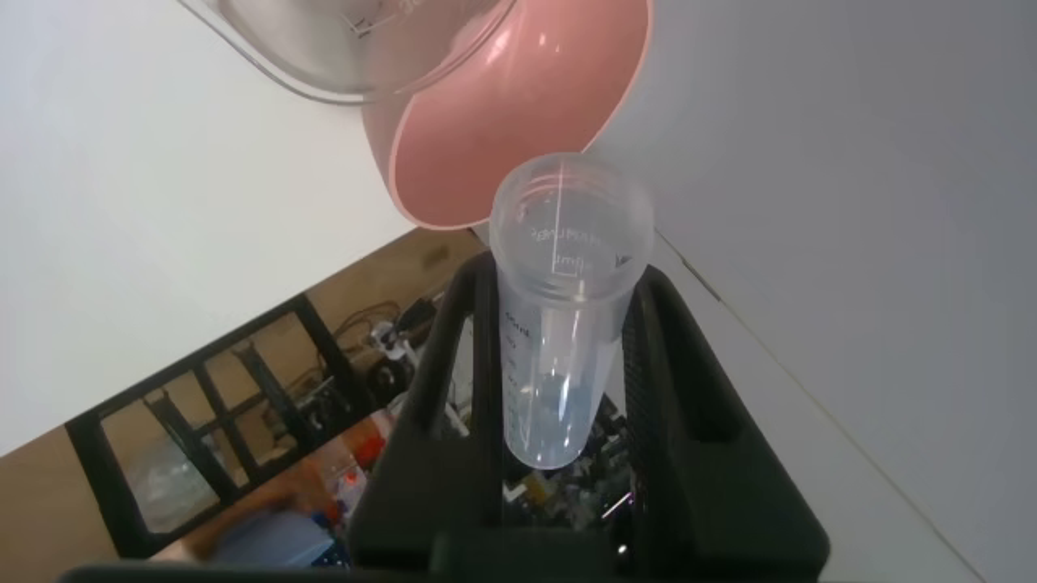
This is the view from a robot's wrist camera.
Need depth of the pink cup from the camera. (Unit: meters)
0.299 m
